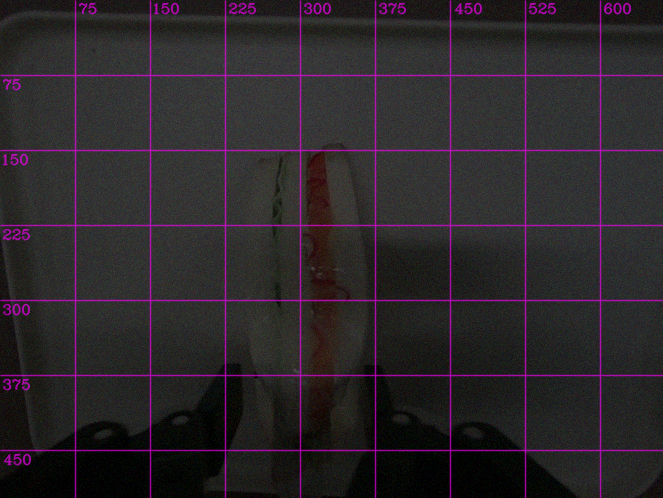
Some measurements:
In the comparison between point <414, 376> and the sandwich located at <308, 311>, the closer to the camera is the sandwich located at <308, 311>.
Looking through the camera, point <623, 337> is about 0.229 m away.
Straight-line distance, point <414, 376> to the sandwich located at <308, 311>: 0.114 m.
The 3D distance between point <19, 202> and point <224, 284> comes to 0.121 m.
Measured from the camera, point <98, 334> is 0.237 m away.
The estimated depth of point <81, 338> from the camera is 0.238 m.
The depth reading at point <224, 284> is 0.228 m.
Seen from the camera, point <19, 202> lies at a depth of 0.221 m.
